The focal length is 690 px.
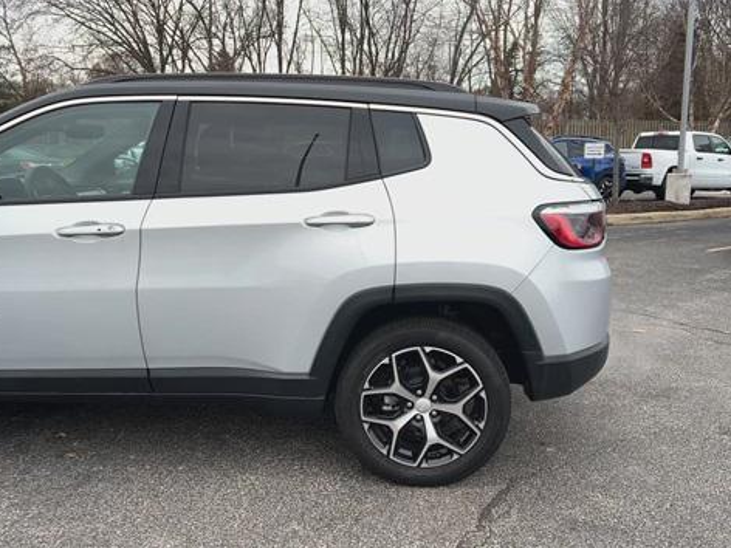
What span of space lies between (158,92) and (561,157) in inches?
74.1

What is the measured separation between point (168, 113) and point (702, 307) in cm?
522

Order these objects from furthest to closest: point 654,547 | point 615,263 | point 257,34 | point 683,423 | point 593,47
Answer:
point 257,34, point 593,47, point 615,263, point 683,423, point 654,547

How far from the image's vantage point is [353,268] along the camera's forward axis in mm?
2878

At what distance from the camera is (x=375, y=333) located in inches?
118

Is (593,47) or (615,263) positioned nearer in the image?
(615,263)

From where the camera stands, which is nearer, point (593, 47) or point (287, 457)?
point (287, 457)

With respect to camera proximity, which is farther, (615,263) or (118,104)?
(615,263)

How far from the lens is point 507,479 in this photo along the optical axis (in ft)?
10.3

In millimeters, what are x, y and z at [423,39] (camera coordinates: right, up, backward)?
(2091, 8416, -24611)

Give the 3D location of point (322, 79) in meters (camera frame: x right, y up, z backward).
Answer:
(-0.20, 0.91, -3.23)

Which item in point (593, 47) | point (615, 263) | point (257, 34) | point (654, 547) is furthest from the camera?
point (257, 34)

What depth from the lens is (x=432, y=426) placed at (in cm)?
304

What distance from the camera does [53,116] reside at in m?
3.07

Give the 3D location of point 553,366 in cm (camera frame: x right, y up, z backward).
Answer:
(83, -41, -302)

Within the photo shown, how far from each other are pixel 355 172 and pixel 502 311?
0.87 meters

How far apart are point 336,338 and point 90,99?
59.5 inches

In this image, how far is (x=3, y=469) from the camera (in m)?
3.21

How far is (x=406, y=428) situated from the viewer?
3059mm

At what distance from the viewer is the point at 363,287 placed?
2884 millimetres

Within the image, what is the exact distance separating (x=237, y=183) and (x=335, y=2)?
2245cm

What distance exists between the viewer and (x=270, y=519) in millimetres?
2817

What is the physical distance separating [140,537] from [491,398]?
1.53 metres
